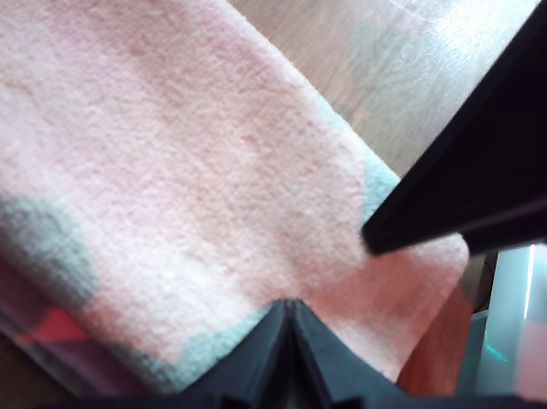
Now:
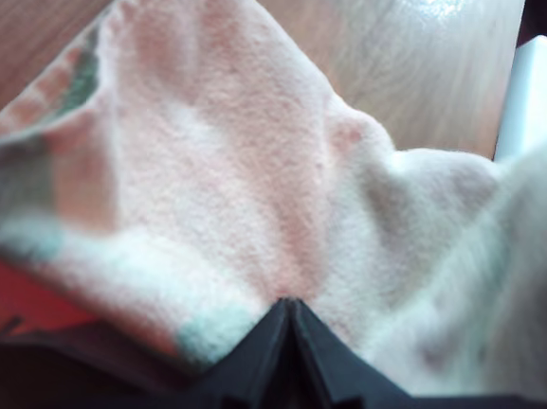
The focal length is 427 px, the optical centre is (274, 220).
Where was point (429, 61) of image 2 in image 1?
[440, 65]
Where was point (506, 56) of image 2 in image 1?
hidden
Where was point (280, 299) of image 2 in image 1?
moved
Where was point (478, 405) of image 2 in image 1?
on the gripper
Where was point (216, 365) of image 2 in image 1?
on the gripper
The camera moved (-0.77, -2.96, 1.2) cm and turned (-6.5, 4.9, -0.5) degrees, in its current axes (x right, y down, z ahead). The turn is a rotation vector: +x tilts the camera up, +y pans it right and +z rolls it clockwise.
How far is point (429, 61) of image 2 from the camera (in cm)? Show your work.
In image 1: (440, 65)
Lens distortion: small
Corrected for the turn = (440, 65) rotated by (6.5, -4.9, 0.5) degrees = (408, 15)
Parallax in y = 15 − 61 = -46 px
Pixels from centre = 15 − 220 = -205 px
Depth = (focal length × move down − pixels from centre × move ahead) ÷ parallax = (427 × (-2.96) − (-205) × 1.2) ÷ (-46) = (-1263.92 − (-246)) ÷ (-46) = -1017.92 ÷ (-46) = 22.1 cm
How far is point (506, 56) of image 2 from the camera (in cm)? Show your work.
In image 1: hidden, so can't triangulate
Depth ≈ 27.5 cm
